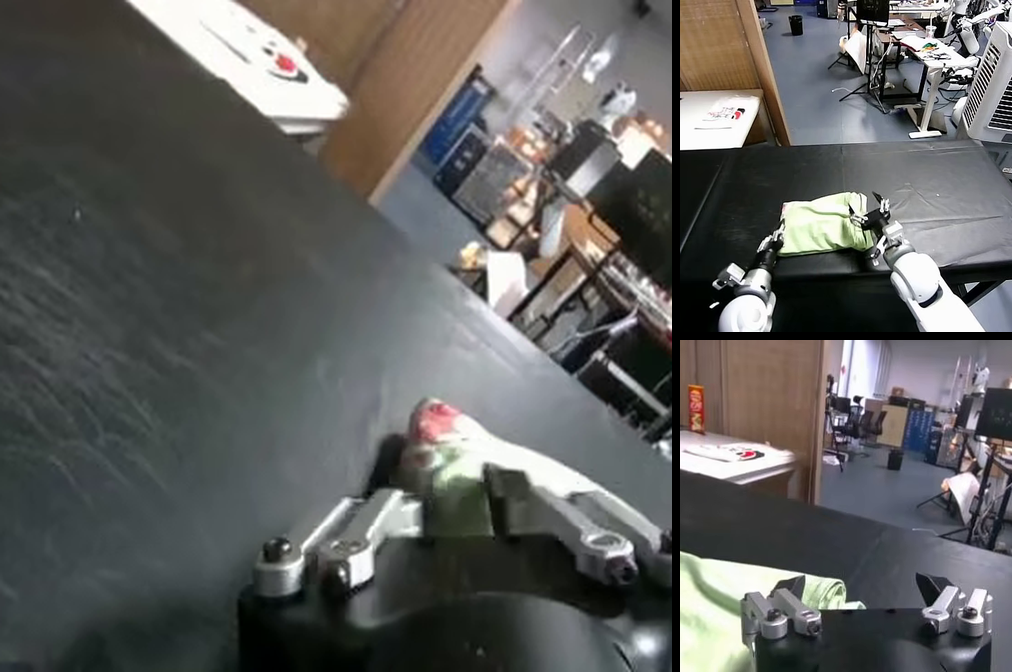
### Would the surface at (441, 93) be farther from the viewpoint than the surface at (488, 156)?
no

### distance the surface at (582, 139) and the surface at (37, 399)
Estimated: 3153 millimetres.

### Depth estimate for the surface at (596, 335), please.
The surface at (596, 335) sits about 2137 millimetres away.

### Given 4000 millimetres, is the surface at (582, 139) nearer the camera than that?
yes

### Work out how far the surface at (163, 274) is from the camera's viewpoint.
The surface at (163, 274) sits about 281 millimetres away.

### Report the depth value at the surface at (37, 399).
It's roughly 190 millimetres from the lens.

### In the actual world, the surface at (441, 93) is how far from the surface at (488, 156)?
That's roughly 5562 millimetres.

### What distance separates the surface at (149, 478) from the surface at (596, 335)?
Approximately 2204 millimetres.

